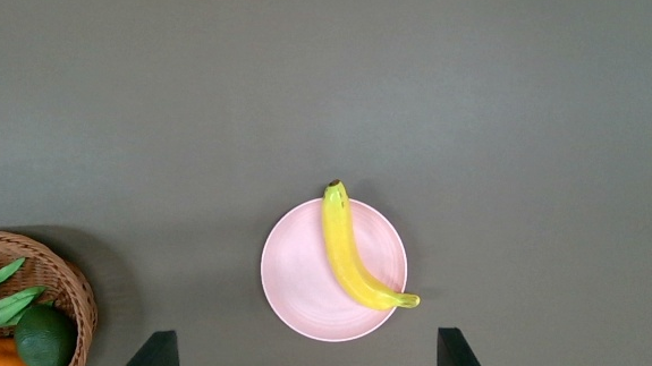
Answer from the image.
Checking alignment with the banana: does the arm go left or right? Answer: Right.
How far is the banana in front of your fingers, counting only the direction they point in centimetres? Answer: 41.6 cm.
